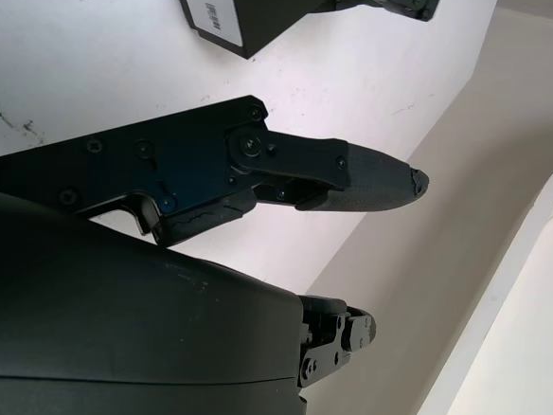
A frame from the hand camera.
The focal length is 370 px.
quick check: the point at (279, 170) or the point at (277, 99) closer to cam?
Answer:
Closer: the point at (279, 170)
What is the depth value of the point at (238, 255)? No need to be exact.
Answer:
Maybe 16 inches.
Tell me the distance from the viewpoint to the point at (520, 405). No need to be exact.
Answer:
Roughly 25 inches from the viewpoint.
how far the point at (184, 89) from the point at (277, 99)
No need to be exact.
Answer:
Close to 4 inches.
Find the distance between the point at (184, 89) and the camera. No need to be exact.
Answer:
Its depth is about 9 inches.
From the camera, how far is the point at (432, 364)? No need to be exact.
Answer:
Looks like 26 inches.
